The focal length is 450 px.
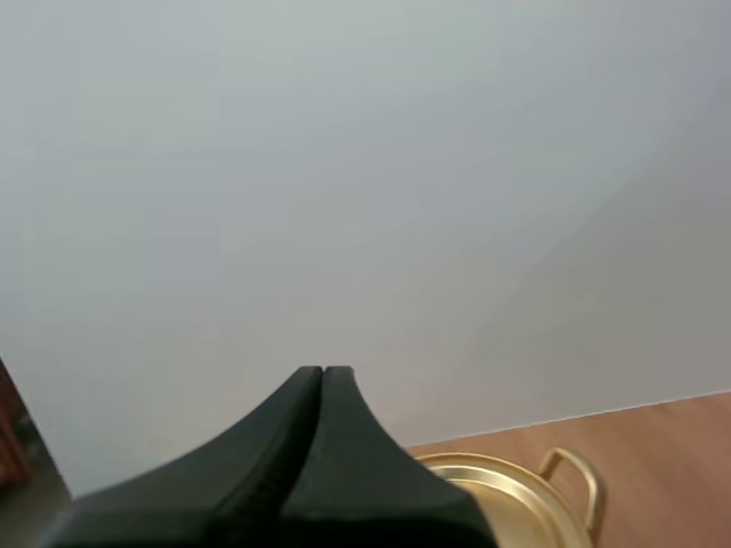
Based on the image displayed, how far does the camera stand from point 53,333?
1.510ft

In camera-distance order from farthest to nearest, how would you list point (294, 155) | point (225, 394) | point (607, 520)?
point (225, 394) > point (294, 155) > point (607, 520)

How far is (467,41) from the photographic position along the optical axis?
36.0cm

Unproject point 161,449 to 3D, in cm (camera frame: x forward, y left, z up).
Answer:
(50.0, 24.0, -20.0)

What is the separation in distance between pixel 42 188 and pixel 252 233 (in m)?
0.20

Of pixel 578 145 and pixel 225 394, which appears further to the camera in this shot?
pixel 225 394

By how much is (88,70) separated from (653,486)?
1.910 ft

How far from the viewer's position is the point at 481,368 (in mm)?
441

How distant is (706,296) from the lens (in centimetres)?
40.6

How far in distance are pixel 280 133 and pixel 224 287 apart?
0.521ft

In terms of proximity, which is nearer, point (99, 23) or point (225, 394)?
point (99, 23)

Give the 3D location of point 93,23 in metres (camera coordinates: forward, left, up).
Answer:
(0.371, 0.236, 0.211)

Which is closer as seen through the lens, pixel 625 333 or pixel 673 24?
pixel 673 24

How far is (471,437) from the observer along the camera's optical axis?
1.494 ft

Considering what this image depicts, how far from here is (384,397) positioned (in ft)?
1.50

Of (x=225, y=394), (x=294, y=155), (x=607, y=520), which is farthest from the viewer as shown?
(x=225, y=394)

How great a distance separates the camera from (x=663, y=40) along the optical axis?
1.155 feet

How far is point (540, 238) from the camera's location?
40.2 centimetres

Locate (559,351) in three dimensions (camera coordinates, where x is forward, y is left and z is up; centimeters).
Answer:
(43.1, -18.0, -7.6)

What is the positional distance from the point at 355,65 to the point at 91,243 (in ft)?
1.00

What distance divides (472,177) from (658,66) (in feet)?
0.56

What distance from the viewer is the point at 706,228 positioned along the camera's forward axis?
0.39 m

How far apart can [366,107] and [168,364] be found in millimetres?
330
